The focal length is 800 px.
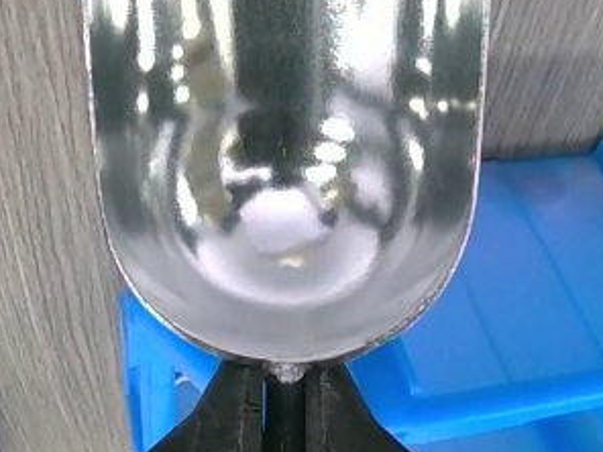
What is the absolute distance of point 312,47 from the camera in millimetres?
118

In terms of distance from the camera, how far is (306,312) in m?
0.122

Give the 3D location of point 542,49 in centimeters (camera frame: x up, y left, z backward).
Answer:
(6.2, -8.5, -28.1)

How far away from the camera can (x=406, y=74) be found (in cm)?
12.1

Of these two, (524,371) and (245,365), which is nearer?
(245,365)

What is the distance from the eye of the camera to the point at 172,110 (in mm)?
119

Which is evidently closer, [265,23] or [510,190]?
[265,23]

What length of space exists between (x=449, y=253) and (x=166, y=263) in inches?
1.73

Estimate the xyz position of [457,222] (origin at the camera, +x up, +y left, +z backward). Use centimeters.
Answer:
(0.0, -2.4, -12.5)

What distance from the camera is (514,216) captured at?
29.6 centimetres

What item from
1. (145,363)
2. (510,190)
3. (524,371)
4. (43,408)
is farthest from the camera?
(43,408)

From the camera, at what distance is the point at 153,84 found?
0.386 feet

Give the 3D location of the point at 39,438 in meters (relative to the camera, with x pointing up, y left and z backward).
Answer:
(-0.109, 0.134, -0.403)

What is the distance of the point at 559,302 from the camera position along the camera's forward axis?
0.884ft

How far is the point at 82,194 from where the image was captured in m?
0.278

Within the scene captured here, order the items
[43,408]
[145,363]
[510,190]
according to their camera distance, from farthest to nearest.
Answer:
[43,408] > [510,190] > [145,363]

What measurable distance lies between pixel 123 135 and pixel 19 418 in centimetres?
30.4

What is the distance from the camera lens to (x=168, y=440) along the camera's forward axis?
9.3 cm

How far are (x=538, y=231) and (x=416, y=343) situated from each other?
0.077m

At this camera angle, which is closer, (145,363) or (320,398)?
(320,398)

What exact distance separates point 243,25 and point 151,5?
0.52 inches

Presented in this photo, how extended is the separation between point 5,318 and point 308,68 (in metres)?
0.243

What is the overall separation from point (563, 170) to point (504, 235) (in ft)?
0.162
